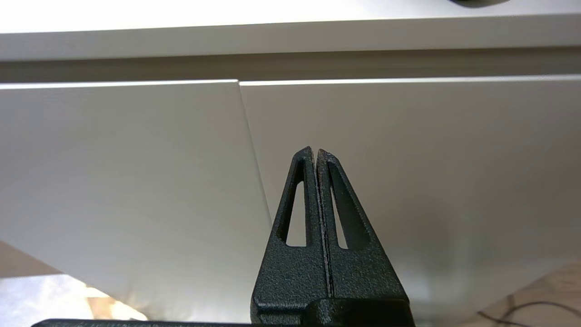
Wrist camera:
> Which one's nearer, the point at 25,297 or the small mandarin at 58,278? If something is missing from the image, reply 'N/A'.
N/A
